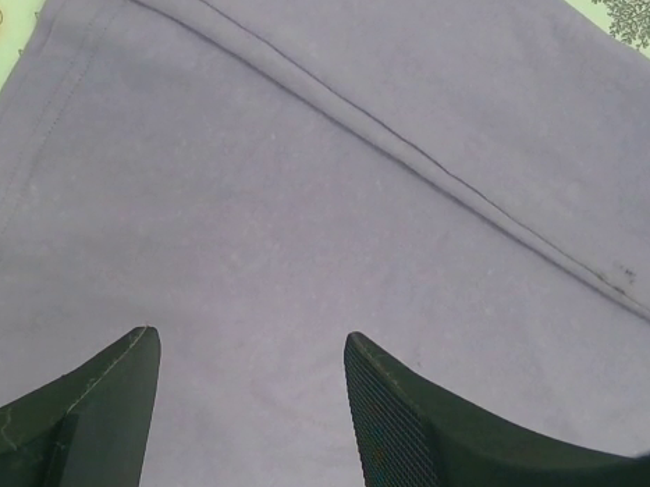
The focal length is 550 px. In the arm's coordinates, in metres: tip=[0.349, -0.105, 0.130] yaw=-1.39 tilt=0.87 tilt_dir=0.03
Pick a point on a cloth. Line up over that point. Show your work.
Cloth: at (237, 150)
Spot straight below the gripper: (208, 310)
Error right in the image ≈ 0.013 m
Error up in the image ≈ 0.076 m
Image right, in the arm's axes = (cos(yaw), sin(yaw)) = (cos(-1.39), sin(-1.39)) = (0.180, -0.984)
Image up, in the arm's axes = (-sin(yaw), cos(yaw)) = (0.984, 0.180)
Move = error right × image right + error up × image up = 0.013 × (0.180, -0.984) + 0.076 × (0.984, 0.180) = (0.077, 0.001) m
Target = tip + move = (0.349, -0.105) + (0.077, 0.001) = (0.426, -0.104) m
Length of the move = √(0.077² + 0.001²) = 0.077 m
Lined up to begin with (within 0.02 m)? 0.077 ≥ 0.02, so no
